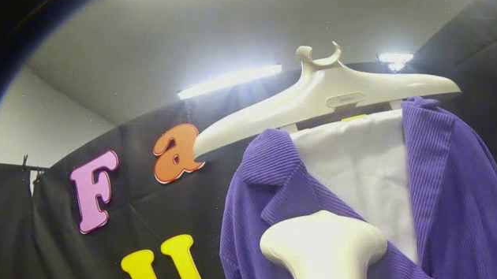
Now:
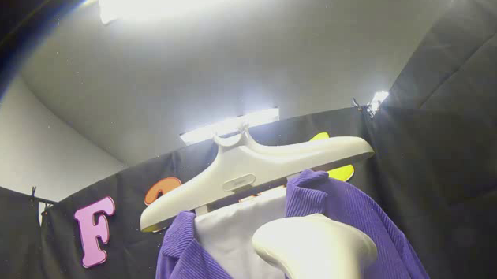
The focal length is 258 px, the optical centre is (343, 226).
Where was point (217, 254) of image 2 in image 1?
[321, 177]
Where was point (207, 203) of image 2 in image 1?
[298, 122]
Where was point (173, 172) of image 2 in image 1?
[186, 119]
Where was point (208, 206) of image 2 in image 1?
[298, 125]
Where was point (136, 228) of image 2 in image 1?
[144, 182]
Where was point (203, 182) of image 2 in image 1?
[286, 100]
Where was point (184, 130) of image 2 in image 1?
[181, 86]
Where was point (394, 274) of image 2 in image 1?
out of view
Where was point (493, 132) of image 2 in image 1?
out of view
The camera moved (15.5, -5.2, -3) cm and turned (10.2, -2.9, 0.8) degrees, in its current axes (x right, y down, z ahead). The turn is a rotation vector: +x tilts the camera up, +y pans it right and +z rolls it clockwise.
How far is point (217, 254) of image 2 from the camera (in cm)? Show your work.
In image 1: (321, 177)
Lens distortion: too large to triangulate
Depth ≈ 30.3 cm
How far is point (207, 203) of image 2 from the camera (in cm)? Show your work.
In image 1: (298, 122)
Lens distortion: too large to triangulate
Depth ≈ 34.0 cm
